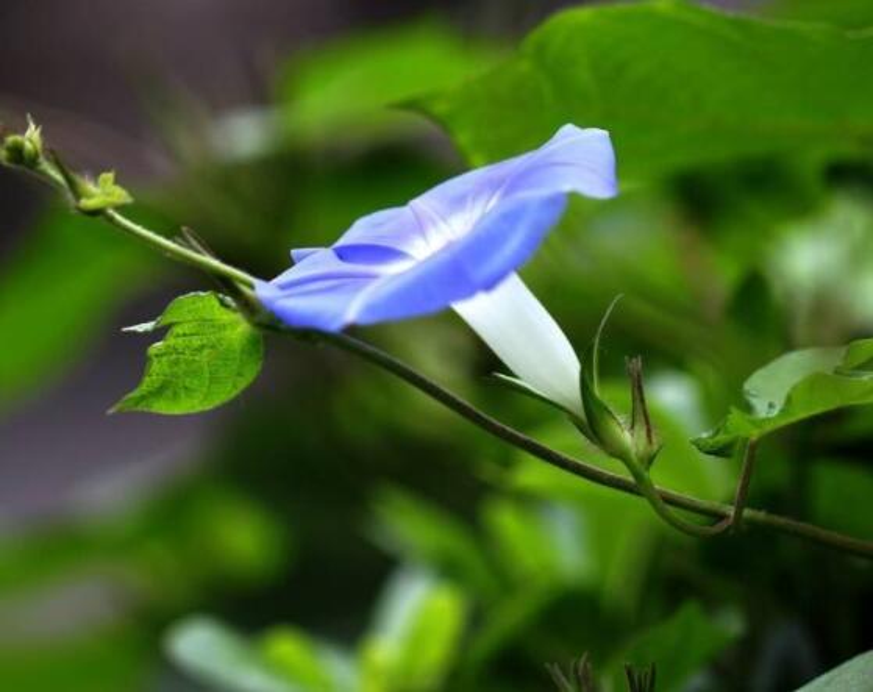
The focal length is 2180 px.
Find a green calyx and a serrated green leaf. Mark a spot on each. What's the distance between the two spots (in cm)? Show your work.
Green calyx: pixel (608, 420), depth ≈ 31.9 cm
Serrated green leaf: pixel (197, 358), depth ≈ 32.1 cm
Offset in the image plane ≈ 6.1 cm
Depth offset = 32.1 - 31.9 = 0.2 cm
Total distance = sqrt(offset in the image plane^2 + depth offset^2) = sqrt(6.1^2 + 0.2^2) = 6.1 cm
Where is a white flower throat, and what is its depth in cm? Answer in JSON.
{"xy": [525, 339], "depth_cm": 32.9}
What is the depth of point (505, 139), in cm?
41.4
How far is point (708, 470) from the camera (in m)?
0.44
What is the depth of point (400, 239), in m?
0.33
